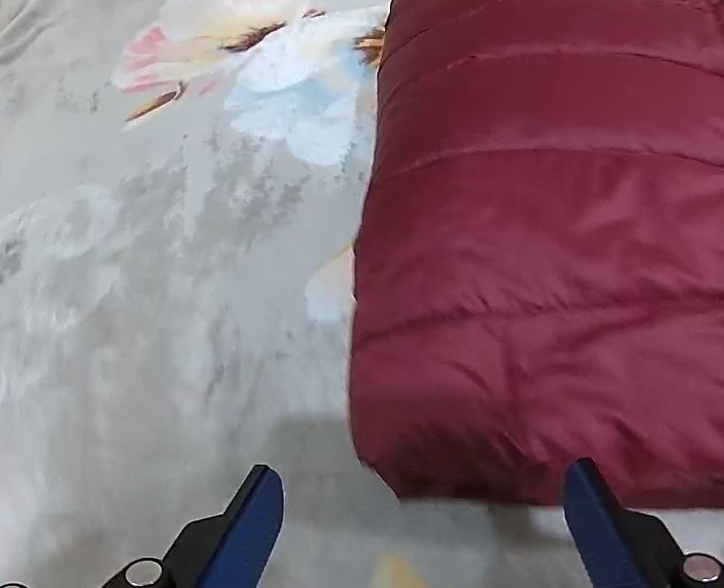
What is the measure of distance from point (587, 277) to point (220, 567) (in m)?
0.13

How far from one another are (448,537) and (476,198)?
13.0cm

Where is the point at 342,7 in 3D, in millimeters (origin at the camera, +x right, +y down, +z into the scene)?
(-23, -248, 396)

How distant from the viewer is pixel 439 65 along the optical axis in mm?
216

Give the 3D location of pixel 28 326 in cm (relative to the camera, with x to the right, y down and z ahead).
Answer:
(-20.5, 1.5, 26.6)

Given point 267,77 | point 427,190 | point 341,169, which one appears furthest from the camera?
point 267,77

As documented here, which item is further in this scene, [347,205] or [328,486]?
[347,205]

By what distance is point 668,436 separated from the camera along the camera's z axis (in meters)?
0.13

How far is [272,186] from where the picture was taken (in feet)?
0.99

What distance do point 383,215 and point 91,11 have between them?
0.47 m

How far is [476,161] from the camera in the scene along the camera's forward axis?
0.17 m

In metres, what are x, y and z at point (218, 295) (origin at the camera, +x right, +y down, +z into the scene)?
(-0.075, 0.000, 0.262)

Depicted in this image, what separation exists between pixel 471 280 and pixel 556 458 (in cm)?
6.1

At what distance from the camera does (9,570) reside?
7.00 inches

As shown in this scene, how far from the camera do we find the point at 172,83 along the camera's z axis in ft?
1.24

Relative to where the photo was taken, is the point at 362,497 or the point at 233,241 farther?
the point at 233,241

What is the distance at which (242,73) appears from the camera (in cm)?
37.0

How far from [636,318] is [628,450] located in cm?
4.0

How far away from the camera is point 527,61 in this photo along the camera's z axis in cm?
19.4

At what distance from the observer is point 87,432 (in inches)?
8.87

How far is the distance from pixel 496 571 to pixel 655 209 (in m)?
0.15

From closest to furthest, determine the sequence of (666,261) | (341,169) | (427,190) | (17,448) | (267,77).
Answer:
(666,261), (427,190), (17,448), (341,169), (267,77)

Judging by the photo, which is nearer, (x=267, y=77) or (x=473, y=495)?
(x=473, y=495)
